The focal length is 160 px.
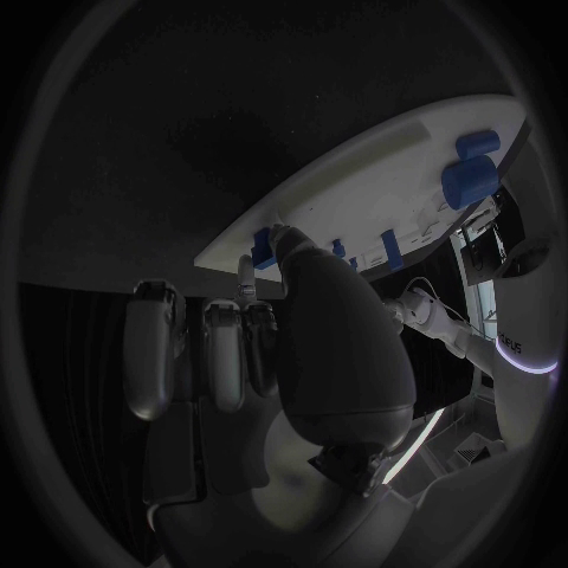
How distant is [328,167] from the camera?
87 mm

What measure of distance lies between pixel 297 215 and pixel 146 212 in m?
0.11

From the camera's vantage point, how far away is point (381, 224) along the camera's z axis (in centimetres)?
14.1

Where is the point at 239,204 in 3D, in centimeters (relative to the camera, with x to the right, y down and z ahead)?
(-3.1, -4.9, 11.3)

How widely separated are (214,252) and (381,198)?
0.16 m

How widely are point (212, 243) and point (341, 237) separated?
128 millimetres

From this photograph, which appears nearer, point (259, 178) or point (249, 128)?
point (249, 128)

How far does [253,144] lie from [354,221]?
9.8 centimetres

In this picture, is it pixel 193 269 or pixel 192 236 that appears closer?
pixel 192 236

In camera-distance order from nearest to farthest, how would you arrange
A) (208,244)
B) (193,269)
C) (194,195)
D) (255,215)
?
1. (194,195)
2. (255,215)
3. (208,244)
4. (193,269)

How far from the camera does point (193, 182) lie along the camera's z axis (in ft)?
0.27

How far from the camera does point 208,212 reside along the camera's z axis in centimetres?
11.1

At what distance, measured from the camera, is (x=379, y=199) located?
0.337 feet

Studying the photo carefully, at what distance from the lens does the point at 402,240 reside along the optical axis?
0.23m

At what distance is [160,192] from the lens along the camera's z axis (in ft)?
0.26

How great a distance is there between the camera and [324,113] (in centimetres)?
6.3

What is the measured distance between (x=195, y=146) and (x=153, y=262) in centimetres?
13.0

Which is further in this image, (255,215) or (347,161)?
(255,215)

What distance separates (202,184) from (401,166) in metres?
0.13

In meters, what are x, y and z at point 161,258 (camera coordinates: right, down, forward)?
(-0.129, -0.022, 0.142)

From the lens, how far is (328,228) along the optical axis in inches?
5.22

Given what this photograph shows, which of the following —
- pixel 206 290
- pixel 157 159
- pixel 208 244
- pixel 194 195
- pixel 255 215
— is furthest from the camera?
pixel 206 290

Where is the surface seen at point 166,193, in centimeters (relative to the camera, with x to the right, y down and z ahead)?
(-7.5, -4.8, 8.2)
